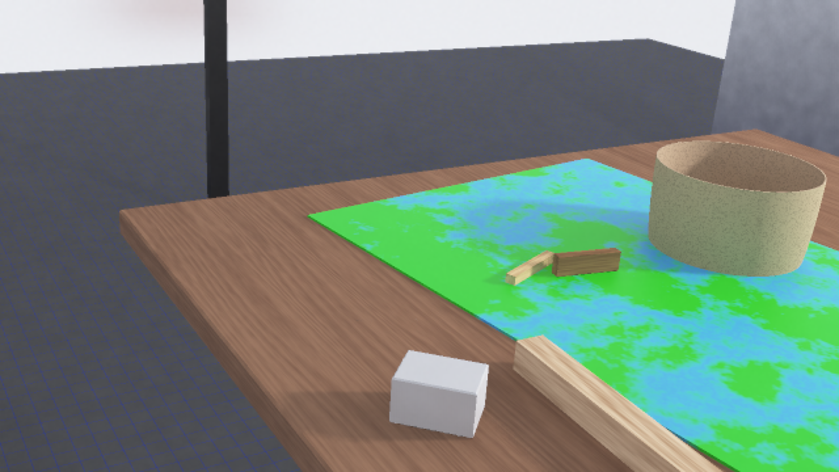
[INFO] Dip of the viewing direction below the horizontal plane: 22 degrees
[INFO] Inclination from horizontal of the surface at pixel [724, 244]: 86 degrees
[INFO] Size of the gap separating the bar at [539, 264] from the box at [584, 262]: 0.01 metres
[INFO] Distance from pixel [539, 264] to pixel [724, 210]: 0.18 metres
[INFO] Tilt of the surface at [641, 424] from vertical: 90 degrees
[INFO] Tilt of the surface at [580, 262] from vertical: 1 degree
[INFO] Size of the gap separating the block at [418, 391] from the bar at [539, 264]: 0.20 metres
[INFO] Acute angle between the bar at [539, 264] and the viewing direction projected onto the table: 35 degrees
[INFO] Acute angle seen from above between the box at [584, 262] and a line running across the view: 20 degrees
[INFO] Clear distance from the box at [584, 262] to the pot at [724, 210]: 0.07 metres
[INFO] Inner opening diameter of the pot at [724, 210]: 0.16 metres
